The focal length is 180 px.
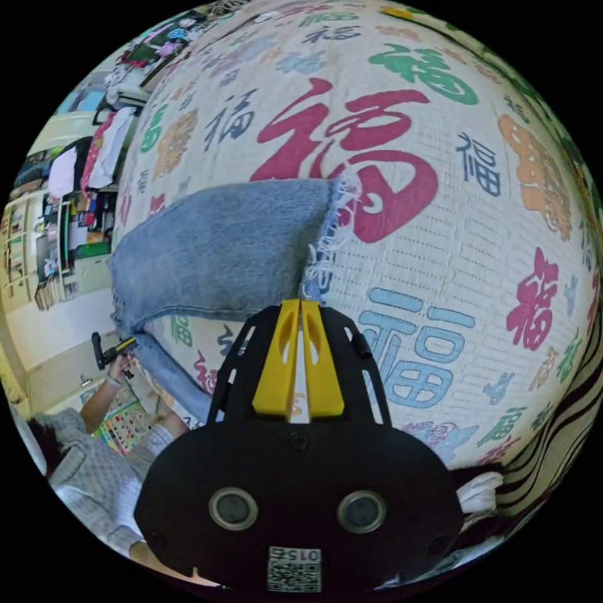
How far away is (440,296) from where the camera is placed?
0.469ft

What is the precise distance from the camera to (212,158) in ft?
0.612

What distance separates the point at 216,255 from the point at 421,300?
0.824 feet

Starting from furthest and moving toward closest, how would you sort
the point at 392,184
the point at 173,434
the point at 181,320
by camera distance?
1. the point at 173,434
2. the point at 181,320
3. the point at 392,184

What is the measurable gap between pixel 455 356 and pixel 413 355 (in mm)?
52

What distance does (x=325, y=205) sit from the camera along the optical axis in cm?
15.8

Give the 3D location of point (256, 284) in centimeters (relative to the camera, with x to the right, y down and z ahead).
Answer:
(-5.7, -2.5, 20.9)

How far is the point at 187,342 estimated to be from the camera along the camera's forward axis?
1.043 feet

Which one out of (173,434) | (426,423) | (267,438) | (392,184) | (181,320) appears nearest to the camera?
(267,438)

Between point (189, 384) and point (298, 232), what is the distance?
1.423 ft

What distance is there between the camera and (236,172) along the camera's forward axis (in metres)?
0.181

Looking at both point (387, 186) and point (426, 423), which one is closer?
point (387, 186)

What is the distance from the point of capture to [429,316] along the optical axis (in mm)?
152

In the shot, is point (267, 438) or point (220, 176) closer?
point (267, 438)

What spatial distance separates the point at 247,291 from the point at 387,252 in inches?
6.54

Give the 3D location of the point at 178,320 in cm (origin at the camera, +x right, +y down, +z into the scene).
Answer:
(-26.2, 3.1, 31.4)

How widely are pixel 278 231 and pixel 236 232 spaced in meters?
0.058

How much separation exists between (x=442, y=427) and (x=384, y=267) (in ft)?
0.814

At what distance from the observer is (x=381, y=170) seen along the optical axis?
0.428 ft

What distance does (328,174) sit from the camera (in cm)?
14.9

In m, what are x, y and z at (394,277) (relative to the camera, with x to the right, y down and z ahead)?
(0.088, -0.027, 0.156)

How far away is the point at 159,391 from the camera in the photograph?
0.518 metres
